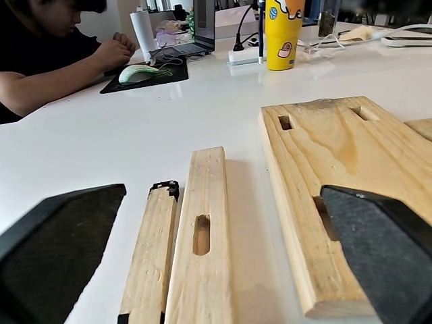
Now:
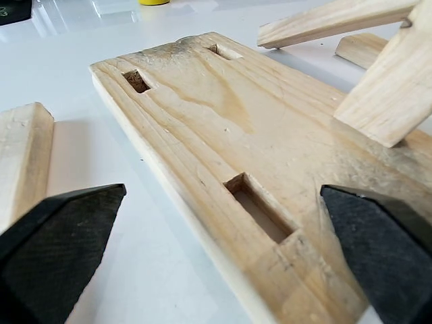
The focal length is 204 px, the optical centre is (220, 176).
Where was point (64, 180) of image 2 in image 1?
[239, 203]
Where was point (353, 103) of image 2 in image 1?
out of view
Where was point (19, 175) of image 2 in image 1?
[224, 195]
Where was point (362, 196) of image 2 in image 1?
on the gripper
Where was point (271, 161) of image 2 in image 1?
out of view
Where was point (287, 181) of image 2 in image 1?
out of view
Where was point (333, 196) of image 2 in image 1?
on the gripper
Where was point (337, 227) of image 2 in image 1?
on the gripper
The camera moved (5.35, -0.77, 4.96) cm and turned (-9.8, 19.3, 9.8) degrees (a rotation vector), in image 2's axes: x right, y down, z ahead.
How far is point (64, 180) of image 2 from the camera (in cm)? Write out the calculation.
Match in image 1: (239, 203)
Lens distortion: small
Corrected for the turn = (239, 203) rotated by (9.8, -19.3, -9.8) degrees = (171, 170)
Disparity in x = 171 - 64 = 107 px
Pixels from centre = 171 - 220 = -49 px
Depth = (focal length * move right - pixels from centre * move ahead) / disparity = (204 * 5.35 - (-49) * 4.96) / 107 = (1091.4 - (-243.04)) / 107 = 1334.44 / 107 = 12.5 cm
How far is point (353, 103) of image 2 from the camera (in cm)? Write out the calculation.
Match in image 1: out of view, so can't triangulate
Depth ≈ 11.7 cm
